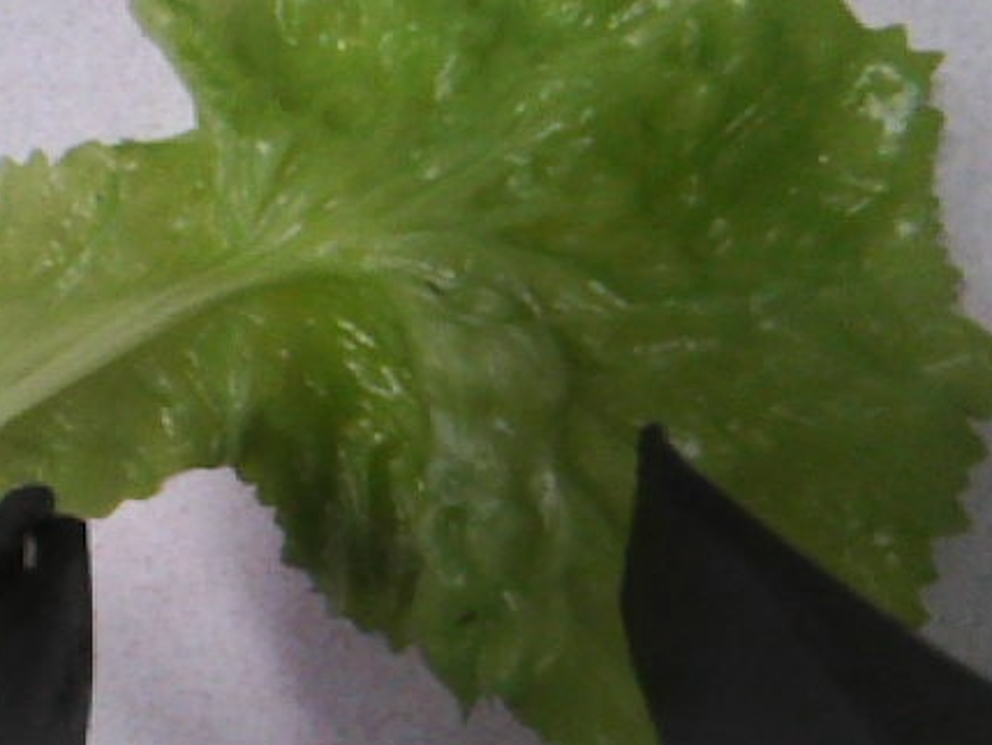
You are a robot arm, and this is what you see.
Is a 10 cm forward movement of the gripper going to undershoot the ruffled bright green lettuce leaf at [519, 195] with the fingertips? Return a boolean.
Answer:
false
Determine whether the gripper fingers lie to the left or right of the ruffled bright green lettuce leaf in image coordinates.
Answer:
left
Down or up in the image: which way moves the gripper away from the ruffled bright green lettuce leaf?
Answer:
down
